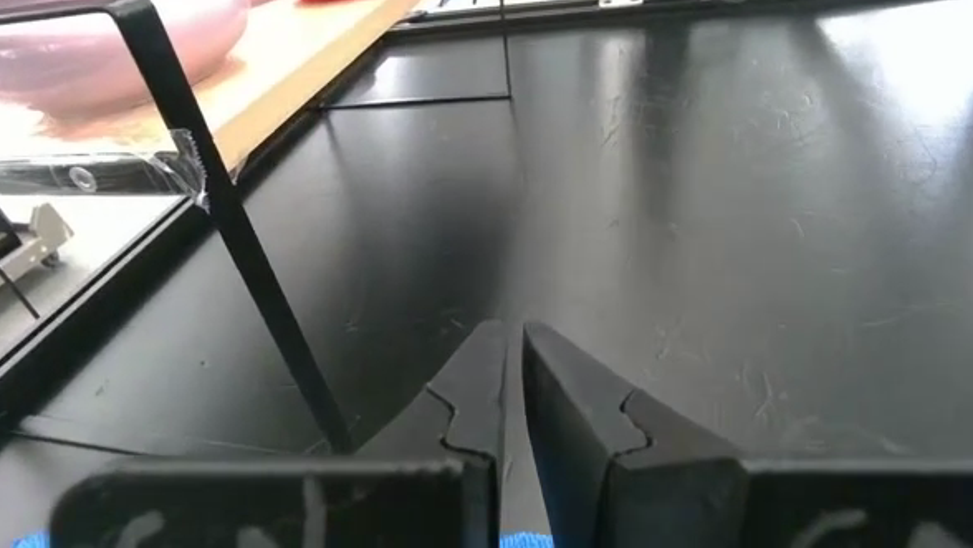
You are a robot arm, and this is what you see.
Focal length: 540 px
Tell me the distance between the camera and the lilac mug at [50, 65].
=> About 5.3 inches
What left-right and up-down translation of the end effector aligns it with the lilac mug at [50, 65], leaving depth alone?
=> Left 4.5 inches and up 2.2 inches
